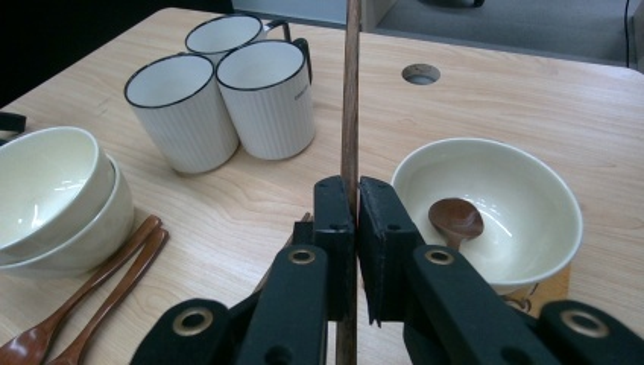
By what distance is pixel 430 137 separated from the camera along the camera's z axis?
0.359m

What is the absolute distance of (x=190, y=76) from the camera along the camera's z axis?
0.346 metres

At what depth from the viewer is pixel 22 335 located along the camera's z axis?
250 mm

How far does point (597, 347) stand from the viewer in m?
0.050

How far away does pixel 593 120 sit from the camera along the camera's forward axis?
1.147 ft

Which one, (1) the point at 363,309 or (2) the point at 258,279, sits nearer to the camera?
(1) the point at 363,309

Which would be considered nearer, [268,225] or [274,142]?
[268,225]

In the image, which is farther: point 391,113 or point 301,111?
point 391,113

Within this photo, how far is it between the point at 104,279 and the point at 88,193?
0.282ft

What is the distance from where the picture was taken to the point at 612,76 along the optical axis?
392 mm

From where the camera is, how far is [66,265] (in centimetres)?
25.7

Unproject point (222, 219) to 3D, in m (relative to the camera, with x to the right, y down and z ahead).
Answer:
(-0.095, 0.036, 0.318)

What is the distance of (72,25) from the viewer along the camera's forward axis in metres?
1.085

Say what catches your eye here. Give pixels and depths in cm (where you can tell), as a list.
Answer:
- cream bowl (530,228): 24.5 cm
- long brown chopstick (350,107)
- brown spoon (456,219): 25.8 cm

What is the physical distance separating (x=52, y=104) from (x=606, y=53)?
1.834 metres

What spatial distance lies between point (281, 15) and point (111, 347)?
5.896 feet

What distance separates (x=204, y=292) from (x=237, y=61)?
22.3 cm

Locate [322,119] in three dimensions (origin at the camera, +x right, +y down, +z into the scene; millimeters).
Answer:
(2, -76, 397)
